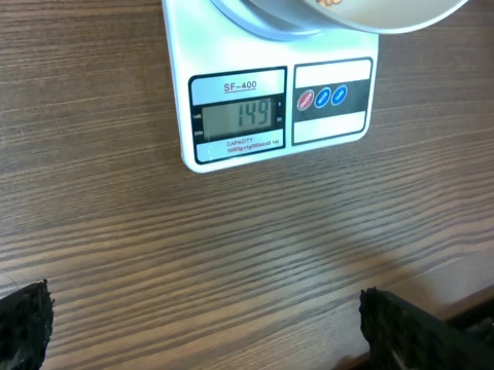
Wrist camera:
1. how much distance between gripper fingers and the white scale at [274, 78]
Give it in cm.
~16.1 centimetres.
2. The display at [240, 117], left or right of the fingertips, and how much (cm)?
Right: 1.6 centimetres.
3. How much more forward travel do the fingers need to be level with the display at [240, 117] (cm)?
~14.1 centimetres.
